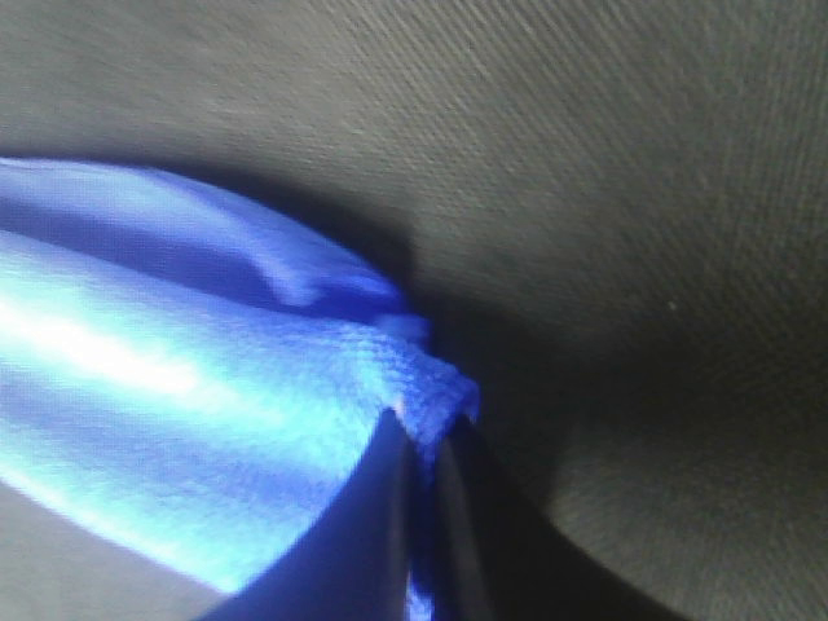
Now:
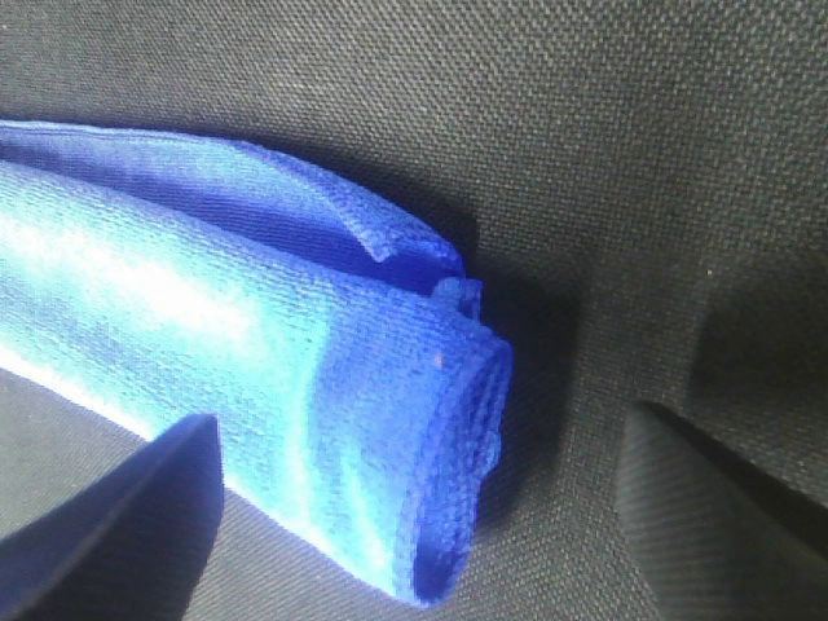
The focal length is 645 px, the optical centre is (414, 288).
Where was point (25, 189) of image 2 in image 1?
out of view
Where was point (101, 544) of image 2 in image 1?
on the gripper
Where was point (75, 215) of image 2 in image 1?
out of view
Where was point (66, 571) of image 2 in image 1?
on the gripper
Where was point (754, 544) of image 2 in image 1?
on the gripper
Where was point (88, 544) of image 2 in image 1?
on the gripper
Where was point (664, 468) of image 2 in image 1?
on the gripper
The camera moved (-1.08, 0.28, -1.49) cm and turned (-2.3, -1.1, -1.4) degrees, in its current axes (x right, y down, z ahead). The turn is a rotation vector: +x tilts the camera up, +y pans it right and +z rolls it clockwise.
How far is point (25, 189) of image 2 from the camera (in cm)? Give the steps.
Match in image 1: out of view, so can't triangulate
Estimated depth ≈ 19.0 cm
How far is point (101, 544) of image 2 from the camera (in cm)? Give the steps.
Match in image 1: it moves with the camera, so can't triangulate
Estimated depth ≈ 7.7 cm
